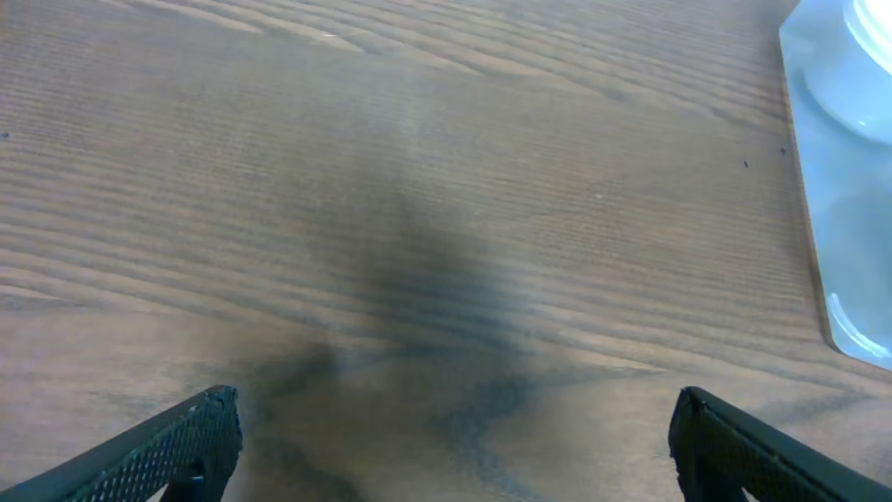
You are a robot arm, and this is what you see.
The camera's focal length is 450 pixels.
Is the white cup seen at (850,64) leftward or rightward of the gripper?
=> right
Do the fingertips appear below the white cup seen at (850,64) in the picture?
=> yes
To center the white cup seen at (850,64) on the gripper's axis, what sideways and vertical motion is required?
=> 10.5 in to the right, 2.1 in up
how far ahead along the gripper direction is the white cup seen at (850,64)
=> about 10.0 in
